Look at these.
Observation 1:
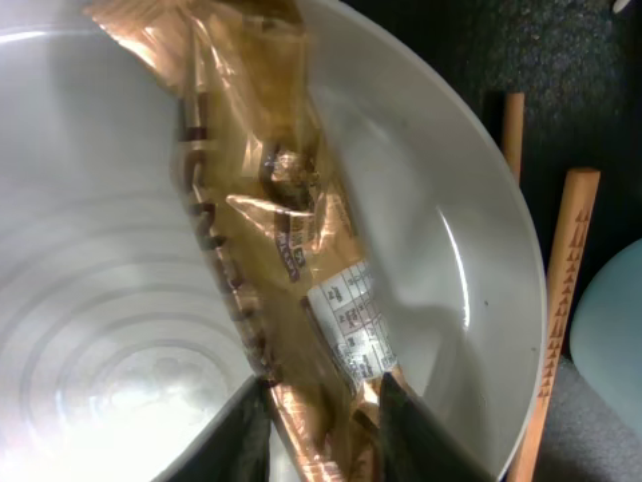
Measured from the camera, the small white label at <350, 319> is 9 centimeters away.
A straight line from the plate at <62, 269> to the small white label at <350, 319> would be 6 centimeters long.
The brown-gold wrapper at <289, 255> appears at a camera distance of 8 centimeters.
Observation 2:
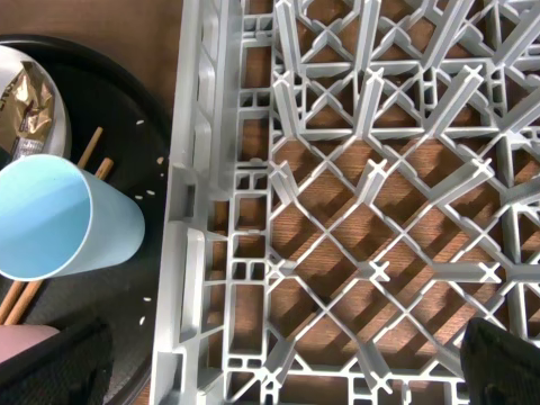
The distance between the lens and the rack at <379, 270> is 24 centimeters.
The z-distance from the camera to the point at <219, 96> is 25 centimeters.
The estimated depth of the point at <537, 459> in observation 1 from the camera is 16 centimeters.
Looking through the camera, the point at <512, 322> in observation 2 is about 24 centimeters away.
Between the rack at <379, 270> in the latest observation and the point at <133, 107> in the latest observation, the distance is 25 centimeters.
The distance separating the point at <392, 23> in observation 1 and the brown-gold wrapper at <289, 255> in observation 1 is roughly 5 centimeters.
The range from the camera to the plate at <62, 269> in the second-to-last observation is 9 centimeters.
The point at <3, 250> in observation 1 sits 9 centimeters from the camera.
